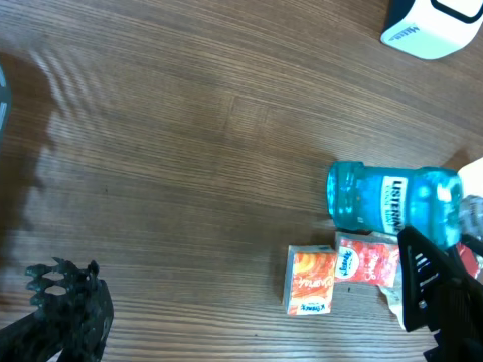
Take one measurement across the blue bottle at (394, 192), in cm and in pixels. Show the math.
Actual size ~ 6.1 cm
Opposite edges: (392, 234), (396, 168)
Apparent size = sqrt((396 - 392)**2 + (234 - 168)**2) = 66 px
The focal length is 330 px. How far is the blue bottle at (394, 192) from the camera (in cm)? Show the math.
Distance = focal length * actual size / apparent size = 330 * 6.1 / 66 = 30.5 cm
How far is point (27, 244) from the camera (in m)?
0.283
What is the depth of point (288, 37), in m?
0.337
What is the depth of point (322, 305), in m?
0.365
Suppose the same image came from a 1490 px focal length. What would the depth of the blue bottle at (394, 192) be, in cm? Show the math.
Distance = focal length * actual size / apparent size = 1490 * 6.1 / 66 = 137.7 cm
